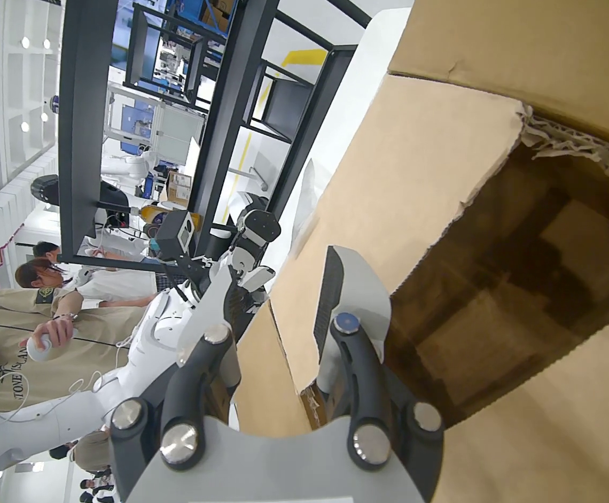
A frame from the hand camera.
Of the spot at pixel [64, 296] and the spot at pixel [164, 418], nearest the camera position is the spot at pixel [164, 418].
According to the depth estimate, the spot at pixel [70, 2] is 377 millimeters from the camera.
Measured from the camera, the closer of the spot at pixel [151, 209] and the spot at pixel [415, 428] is the spot at pixel [415, 428].
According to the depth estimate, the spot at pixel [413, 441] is 61 millimeters from the camera.
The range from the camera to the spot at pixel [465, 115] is 122 millimeters.
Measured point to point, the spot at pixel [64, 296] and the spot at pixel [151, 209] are 365 millimeters apart.
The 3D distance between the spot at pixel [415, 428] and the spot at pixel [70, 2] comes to 720 millimeters.
